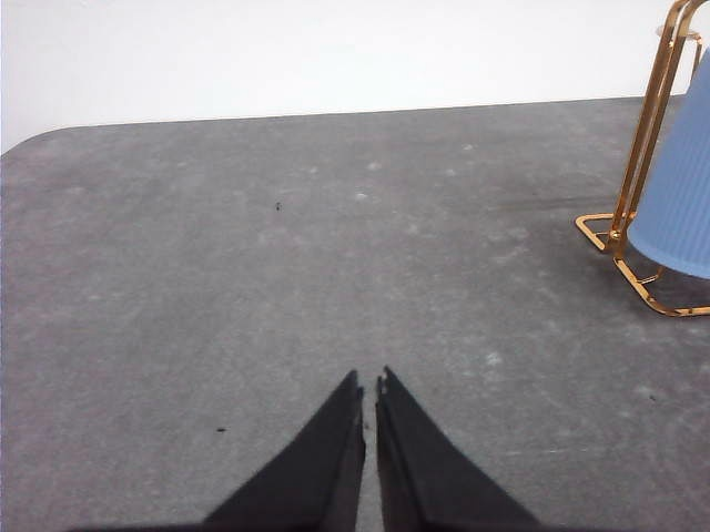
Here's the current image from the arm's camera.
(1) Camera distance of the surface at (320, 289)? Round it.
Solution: 0.35m
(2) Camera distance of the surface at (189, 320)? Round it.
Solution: 0.33m
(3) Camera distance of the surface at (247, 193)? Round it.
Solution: 0.49m
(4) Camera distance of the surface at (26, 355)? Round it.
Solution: 0.30m
